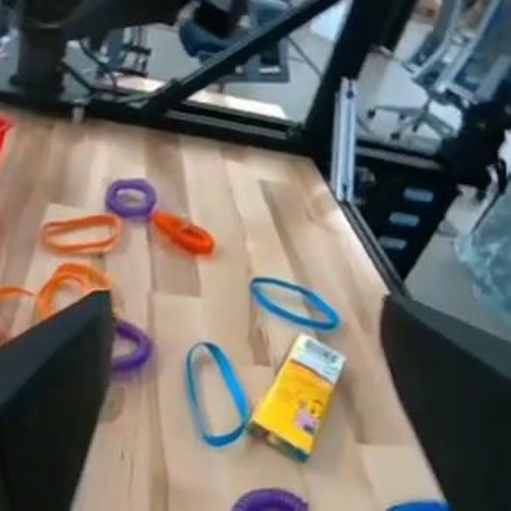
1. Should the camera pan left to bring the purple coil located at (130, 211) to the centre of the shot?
yes
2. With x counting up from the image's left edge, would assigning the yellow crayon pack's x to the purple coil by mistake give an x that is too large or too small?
too large
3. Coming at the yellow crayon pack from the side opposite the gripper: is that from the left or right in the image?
right
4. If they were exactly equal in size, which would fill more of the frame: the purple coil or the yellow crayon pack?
the yellow crayon pack
